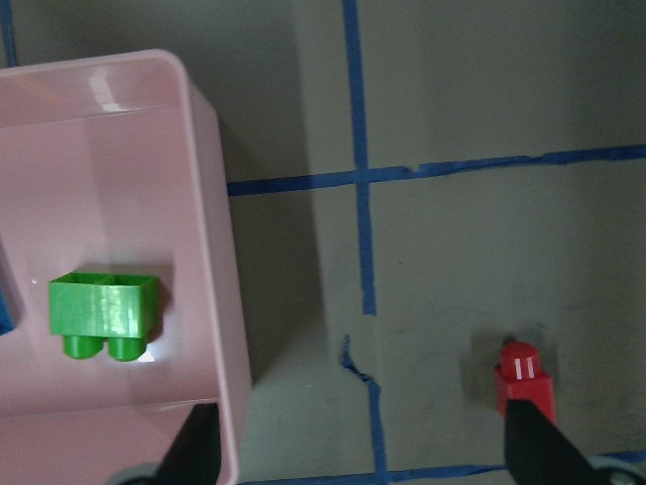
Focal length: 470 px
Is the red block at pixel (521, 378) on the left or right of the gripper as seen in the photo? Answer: The answer is right.
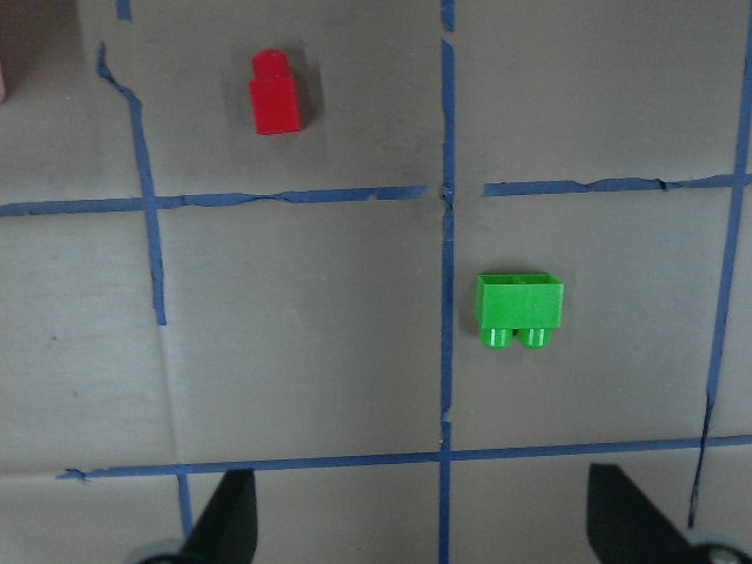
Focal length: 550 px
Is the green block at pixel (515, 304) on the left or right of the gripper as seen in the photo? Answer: The answer is right.
